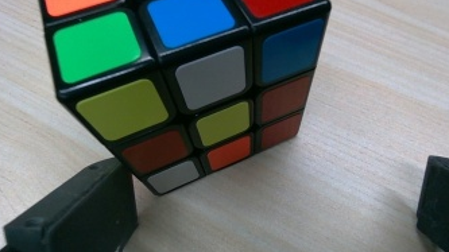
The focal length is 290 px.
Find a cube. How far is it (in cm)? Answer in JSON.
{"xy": [186, 70], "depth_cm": 5.3}
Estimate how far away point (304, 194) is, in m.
0.10
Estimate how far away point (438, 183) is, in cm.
7.6
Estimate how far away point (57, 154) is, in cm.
10.9
